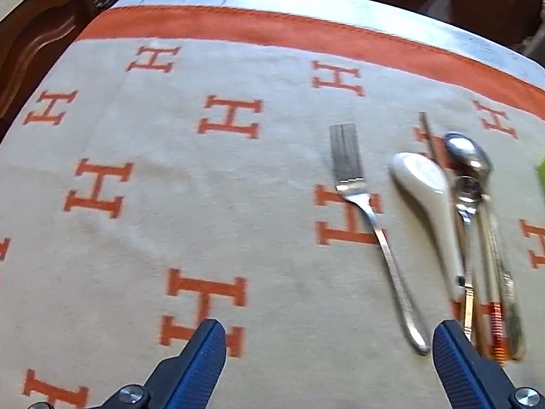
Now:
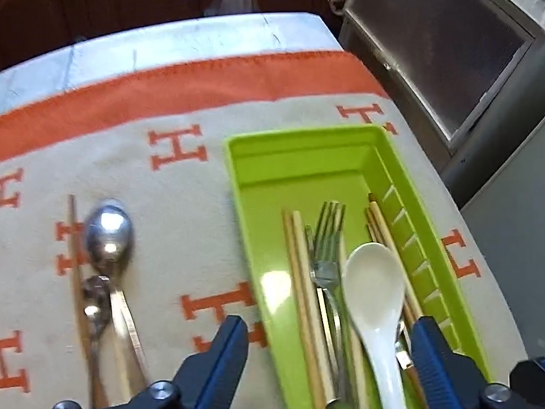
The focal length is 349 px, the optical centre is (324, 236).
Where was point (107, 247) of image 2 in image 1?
[474, 163]
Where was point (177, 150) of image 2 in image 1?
[496, 122]
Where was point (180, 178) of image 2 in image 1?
[503, 142]
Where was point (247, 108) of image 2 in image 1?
[529, 116]
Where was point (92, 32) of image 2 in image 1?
out of view
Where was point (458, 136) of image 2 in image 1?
out of view
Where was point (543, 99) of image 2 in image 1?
out of view
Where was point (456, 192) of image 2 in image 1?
out of view
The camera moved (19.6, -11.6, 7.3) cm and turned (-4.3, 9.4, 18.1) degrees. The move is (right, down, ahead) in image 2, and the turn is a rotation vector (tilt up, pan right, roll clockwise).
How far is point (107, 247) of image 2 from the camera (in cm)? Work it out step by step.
Match in image 1: (474, 163)
Lens distortion: too large to triangulate
Depth ≈ 19.9 cm
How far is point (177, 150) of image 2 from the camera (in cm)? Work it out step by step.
Match in image 1: (496, 122)
Lens distortion: too large to triangulate
Depth ≈ 25.8 cm
